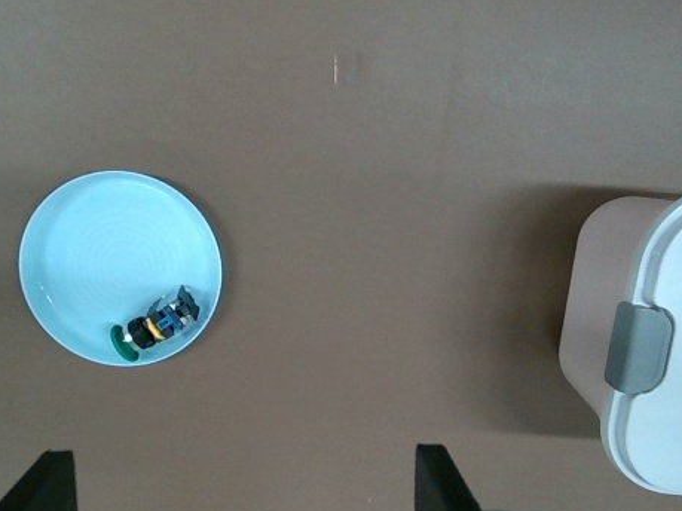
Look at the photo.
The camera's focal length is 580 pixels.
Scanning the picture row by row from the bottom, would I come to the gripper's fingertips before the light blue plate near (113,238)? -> Yes
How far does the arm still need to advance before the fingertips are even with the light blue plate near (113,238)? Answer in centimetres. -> About 37.8 cm
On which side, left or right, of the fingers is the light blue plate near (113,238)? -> Left
